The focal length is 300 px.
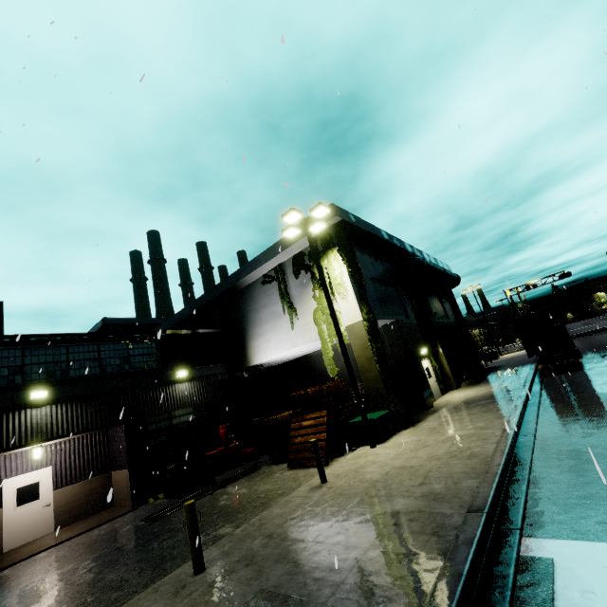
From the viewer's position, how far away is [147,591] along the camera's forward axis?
5527 mm

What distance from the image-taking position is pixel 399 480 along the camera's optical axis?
744 cm

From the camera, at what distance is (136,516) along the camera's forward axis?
37.7ft

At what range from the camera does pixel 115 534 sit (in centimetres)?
997

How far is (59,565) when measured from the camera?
8.52 meters

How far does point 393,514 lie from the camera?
19.2ft

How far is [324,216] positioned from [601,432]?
40.0 feet

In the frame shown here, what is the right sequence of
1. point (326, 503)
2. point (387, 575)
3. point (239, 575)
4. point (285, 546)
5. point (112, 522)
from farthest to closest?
1. point (112, 522)
2. point (326, 503)
3. point (285, 546)
4. point (239, 575)
5. point (387, 575)

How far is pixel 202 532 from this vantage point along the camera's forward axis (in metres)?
8.03

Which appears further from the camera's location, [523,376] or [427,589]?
[523,376]

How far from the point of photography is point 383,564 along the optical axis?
14.5 ft

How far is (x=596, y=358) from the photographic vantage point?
18859mm

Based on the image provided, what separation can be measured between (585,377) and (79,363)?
23.5 metres

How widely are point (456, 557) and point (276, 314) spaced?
14.6m

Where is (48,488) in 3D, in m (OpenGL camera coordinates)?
(-10.61, -7.72, -12.64)

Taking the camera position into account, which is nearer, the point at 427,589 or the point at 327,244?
the point at 427,589

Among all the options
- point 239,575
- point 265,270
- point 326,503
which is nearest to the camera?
point 239,575

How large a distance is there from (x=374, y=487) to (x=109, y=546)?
8.04 metres

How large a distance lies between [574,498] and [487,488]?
1.30 metres

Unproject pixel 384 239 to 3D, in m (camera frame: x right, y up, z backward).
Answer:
(4.96, 3.92, -18.56)

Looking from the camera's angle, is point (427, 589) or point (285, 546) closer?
point (427, 589)

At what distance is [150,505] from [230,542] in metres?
8.20

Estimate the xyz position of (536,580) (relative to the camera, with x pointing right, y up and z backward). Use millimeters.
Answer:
(2884, -3437, -3760)
